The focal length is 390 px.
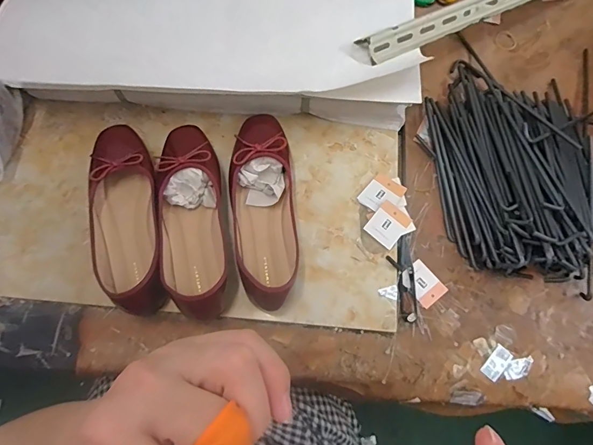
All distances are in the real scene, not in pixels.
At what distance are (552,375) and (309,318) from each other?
290mm

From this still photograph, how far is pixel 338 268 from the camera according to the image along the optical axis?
0.48 metres

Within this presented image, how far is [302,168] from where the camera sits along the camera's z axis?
534mm

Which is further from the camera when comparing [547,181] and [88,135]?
[88,135]

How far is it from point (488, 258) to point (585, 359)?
0.17 metres

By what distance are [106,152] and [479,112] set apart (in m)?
0.52

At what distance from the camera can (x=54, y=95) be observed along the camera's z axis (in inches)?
21.86

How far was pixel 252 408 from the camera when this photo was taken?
145 mm

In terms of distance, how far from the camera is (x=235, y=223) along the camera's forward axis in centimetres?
49.3

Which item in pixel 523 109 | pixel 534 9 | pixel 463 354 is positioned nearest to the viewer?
pixel 463 354

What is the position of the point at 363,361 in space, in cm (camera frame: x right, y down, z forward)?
(8.0, 16.4, 45.7)

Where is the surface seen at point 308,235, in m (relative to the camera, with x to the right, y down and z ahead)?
(0.016, 0.017, 0.500)

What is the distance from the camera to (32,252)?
500 millimetres

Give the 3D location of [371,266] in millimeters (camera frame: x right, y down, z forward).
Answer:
(94, 55, 485)

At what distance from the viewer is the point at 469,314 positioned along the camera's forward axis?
476 mm

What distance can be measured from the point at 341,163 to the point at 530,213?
23.8 cm

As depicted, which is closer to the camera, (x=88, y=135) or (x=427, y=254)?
(x=427, y=254)

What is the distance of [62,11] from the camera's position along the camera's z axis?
506 mm

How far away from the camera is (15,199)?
0.53 m

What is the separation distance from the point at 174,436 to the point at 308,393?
429mm

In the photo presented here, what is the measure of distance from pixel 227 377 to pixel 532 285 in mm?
476

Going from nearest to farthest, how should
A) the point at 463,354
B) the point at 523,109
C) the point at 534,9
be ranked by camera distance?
the point at 463,354
the point at 523,109
the point at 534,9

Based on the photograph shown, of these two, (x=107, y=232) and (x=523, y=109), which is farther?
(x=523, y=109)
